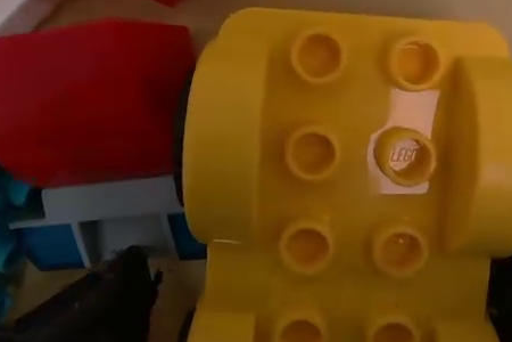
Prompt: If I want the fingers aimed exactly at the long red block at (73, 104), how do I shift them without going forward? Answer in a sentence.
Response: The alignment correction needed for the long red block at (73, 104) in the gripper's frame is 4.2 cm to the left and 4.1 cm up.

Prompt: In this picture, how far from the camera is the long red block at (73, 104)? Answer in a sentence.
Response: The long red block at (73, 104) sits 7.5 cm from the camera.

